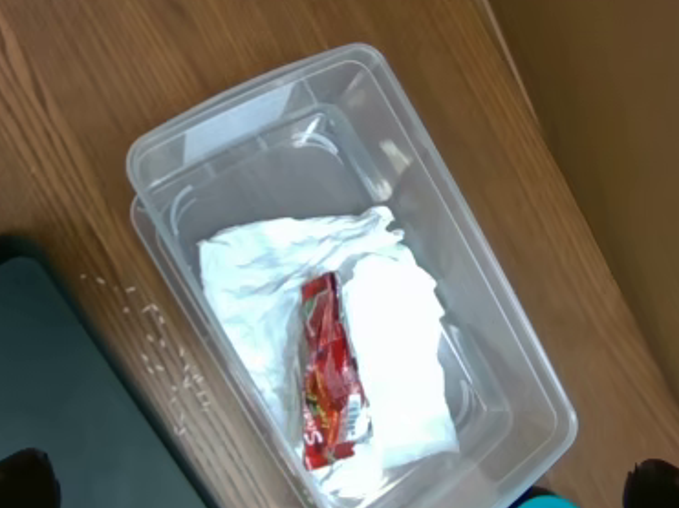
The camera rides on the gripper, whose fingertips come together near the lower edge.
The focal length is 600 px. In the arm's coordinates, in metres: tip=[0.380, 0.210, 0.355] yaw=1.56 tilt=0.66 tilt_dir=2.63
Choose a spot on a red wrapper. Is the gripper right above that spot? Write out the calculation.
Red wrapper: at (335, 412)
Going straight down, the gripper lands at: (169, 372)
Error right in the picture ≈ 0.106 m
Error up in the picture ≈ -0.025 m
Picture right, in the arm's axes = (cos(yaw), sin(yaw)) = (cos(1.56), sin(1.56)) = (0.011, 1.000)
Picture up, in the arm's axes = (-sin(yaw), cos(yaw)) = (-1.000, 0.011)
Move = error right × picture right + error up × picture up = 0.106 × (0.011, 1.000) + (-0.025) × (-1.000, 0.011) = (0.026, 0.106) m
Goal = tip + move = (0.380, 0.210) + (0.026, 0.106) = (0.406, 0.316) m
Distance to move = √(0.026² + 0.106²) = 0.109 m
Lined up (within 0.02 m)? 0.109 ≥ 0.02, so no
